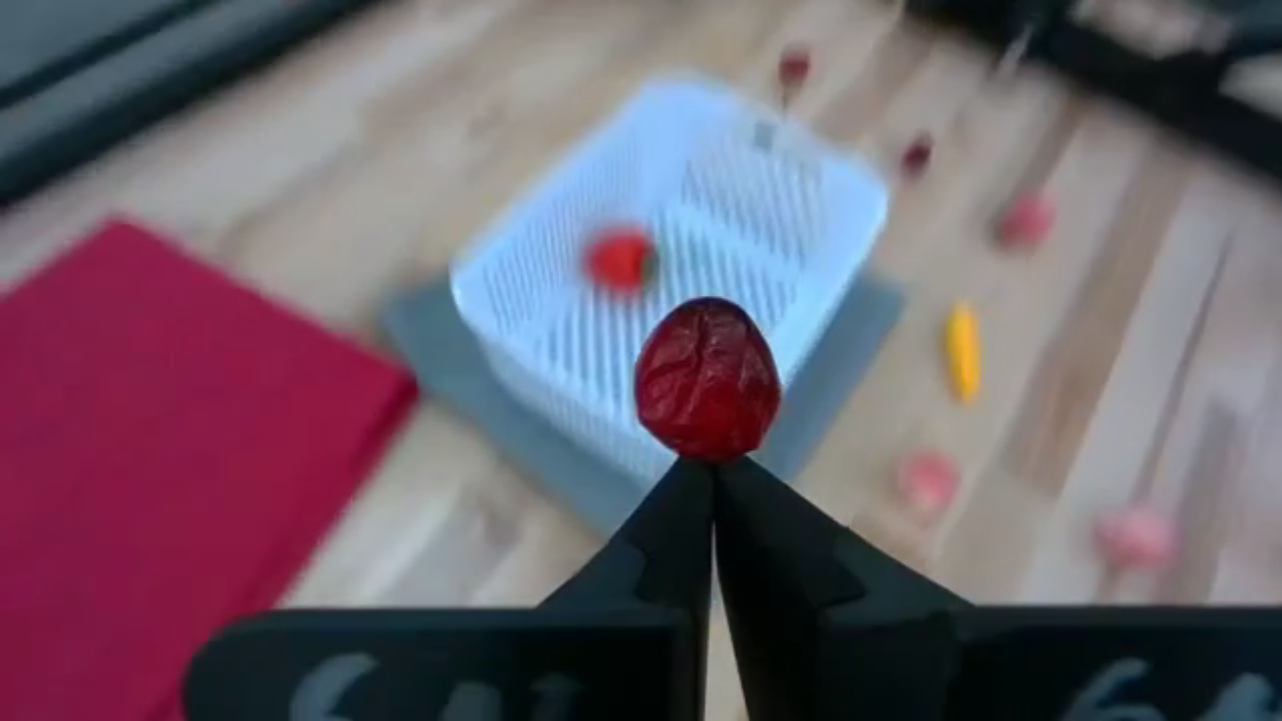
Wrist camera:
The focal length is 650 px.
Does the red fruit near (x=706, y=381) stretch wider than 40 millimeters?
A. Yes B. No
B
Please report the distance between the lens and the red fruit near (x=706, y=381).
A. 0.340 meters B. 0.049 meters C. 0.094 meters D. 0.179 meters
C
